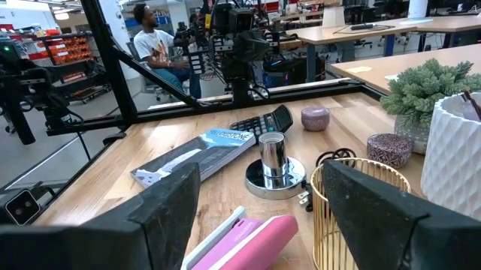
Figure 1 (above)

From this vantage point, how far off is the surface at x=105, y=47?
About 68.9 cm.
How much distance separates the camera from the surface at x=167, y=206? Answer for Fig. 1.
About 7.0 cm.
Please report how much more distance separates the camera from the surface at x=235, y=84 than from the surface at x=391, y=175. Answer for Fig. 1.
About 51.2 cm.
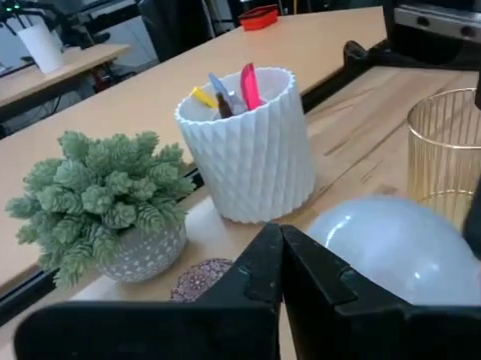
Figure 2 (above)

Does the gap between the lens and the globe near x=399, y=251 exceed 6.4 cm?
Yes.
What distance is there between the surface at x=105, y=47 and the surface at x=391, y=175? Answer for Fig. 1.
About 75.8 cm.
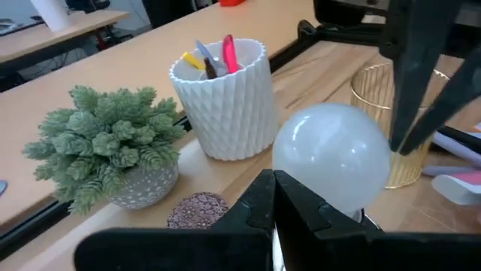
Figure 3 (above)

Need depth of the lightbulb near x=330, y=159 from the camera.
About 11.6 cm.
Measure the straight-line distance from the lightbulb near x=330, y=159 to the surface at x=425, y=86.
About 5.6 cm.
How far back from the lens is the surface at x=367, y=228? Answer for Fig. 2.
About 10.0 cm.
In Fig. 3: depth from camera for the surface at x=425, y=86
About 11.3 cm.
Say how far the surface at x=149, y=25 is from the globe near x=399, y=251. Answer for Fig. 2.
About 191.7 cm.
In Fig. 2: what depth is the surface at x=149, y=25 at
About 172.9 cm.
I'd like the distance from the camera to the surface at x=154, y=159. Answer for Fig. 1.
About 50.5 cm.
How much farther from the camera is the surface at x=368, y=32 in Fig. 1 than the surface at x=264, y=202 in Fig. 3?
200.9 cm.
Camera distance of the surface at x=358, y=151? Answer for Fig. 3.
About 11.4 cm.
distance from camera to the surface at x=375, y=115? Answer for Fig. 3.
About 21.8 cm.
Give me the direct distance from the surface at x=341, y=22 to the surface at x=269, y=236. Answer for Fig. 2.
About 99.6 cm.
